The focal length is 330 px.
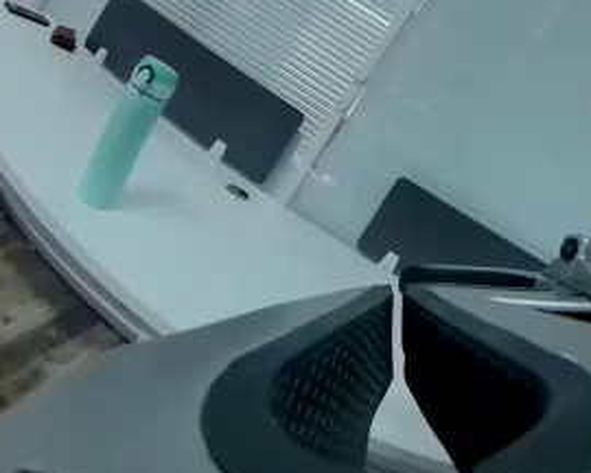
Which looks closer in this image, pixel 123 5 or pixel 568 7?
pixel 568 7

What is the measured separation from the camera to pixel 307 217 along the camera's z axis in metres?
0.983

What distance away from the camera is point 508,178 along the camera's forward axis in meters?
0.813

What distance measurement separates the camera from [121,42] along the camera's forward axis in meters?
0.953

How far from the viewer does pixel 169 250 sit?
0.530m

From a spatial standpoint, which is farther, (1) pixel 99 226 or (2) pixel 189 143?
(2) pixel 189 143

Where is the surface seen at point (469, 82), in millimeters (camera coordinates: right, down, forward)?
(477, -420, 763)

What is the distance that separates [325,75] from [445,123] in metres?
0.376

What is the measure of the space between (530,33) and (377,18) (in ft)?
1.579

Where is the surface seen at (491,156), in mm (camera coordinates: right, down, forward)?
(549, -205, 808)

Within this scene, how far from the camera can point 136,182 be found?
625 millimetres

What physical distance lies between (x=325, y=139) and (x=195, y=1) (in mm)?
613

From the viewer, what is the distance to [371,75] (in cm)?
82.9

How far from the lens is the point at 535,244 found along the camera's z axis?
848 mm

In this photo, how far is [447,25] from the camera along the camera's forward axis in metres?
0.732

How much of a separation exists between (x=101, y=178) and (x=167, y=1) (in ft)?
2.622

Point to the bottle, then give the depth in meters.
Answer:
(123,136), 0.454 meters
